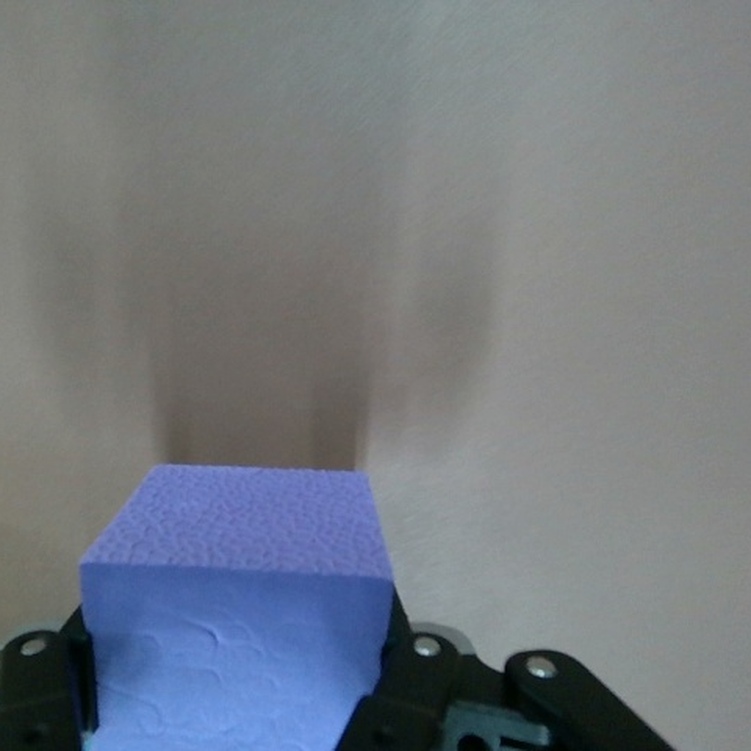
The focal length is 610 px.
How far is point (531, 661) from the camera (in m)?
0.107
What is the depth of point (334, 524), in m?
0.133
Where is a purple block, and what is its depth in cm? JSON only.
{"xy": [238, 582], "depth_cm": 11.3}
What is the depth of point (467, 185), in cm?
18.0
